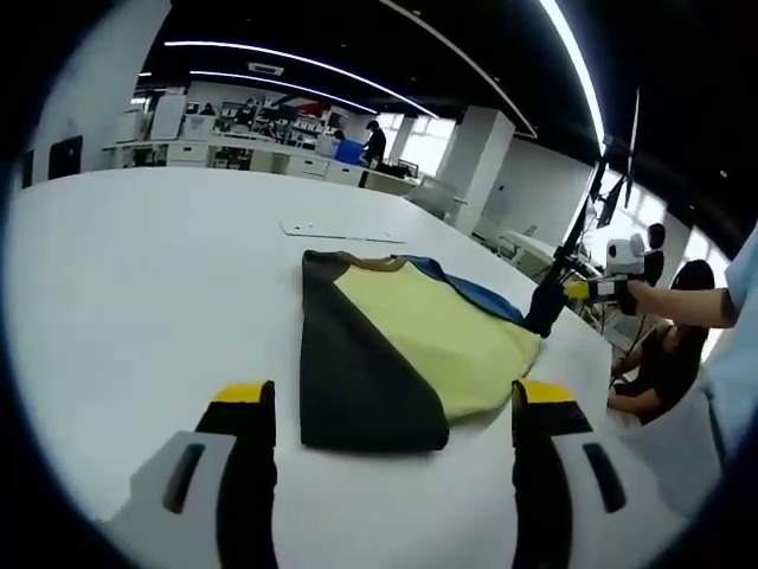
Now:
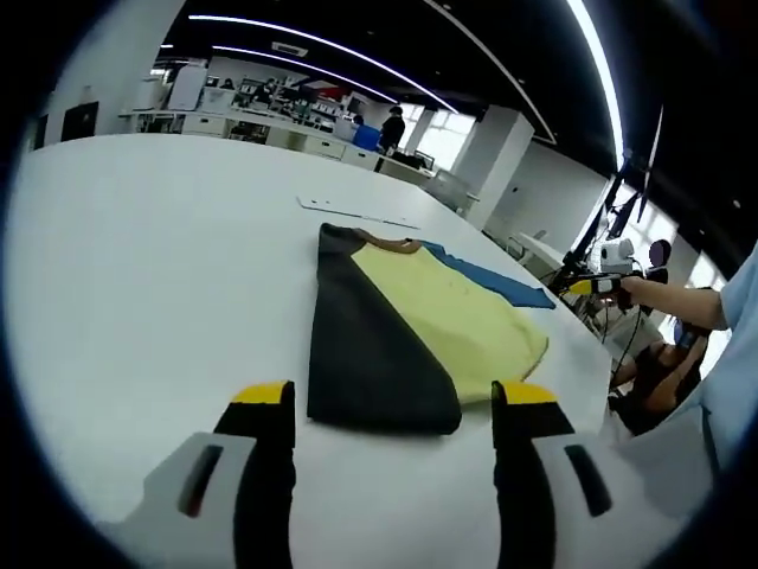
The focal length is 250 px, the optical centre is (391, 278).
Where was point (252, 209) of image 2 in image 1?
[237, 242]
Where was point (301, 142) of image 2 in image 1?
[284, 163]
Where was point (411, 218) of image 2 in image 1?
[396, 233]
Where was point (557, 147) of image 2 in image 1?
[538, 141]
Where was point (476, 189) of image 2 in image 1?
[463, 191]
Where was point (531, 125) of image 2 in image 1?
[511, 121]
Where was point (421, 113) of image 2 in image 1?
[401, 121]
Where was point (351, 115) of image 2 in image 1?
[332, 130]
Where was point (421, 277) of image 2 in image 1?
[406, 295]
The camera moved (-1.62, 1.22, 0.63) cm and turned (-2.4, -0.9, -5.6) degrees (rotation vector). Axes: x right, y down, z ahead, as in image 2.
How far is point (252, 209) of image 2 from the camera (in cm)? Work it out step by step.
Match in image 1: (237, 242)
Lens distortion: too large to triangulate
Estimated depth ≈ 32.8 cm
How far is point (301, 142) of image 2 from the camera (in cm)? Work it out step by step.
Match in image 1: (284, 163)
Lens distortion: too large to triangulate
Estimated depth ≈ 197.2 cm
